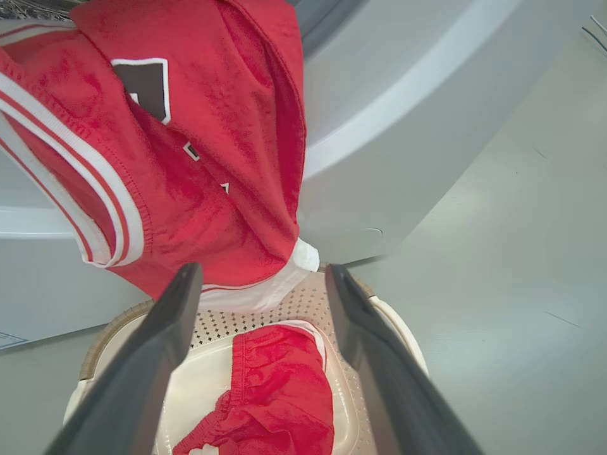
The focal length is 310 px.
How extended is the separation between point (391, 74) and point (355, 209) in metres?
0.124

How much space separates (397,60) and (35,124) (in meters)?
0.212

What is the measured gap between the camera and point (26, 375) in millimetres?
338

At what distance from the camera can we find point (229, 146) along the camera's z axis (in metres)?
0.169

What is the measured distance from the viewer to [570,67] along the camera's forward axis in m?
0.929

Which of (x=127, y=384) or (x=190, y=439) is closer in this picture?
(x=127, y=384)

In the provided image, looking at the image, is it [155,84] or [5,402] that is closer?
[155,84]

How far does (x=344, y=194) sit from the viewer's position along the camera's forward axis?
0.277 m

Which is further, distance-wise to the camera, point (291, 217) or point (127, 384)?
point (291, 217)

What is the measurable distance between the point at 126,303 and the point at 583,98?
3.773 feet

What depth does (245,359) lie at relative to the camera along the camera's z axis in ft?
1.119

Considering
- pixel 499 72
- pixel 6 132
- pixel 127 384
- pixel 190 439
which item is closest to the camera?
pixel 127 384

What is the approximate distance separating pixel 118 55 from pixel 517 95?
0.268m

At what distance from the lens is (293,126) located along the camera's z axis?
0.589 feet

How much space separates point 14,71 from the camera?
0.122m

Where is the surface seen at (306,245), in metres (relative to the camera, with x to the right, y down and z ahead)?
(0.003, 0.016, 0.283)

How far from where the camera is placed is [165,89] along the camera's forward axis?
0.149 m

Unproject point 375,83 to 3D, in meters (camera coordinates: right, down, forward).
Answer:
(0.049, -0.099, 0.222)

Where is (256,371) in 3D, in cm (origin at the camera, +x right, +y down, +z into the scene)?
(-5.1, 16.0, 33.1)

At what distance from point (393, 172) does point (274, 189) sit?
123 millimetres

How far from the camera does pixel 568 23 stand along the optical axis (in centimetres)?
20.1

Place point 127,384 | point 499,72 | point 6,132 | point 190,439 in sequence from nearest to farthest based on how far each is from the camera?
point 127,384, point 6,132, point 499,72, point 190,439

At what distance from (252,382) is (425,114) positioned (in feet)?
0.984
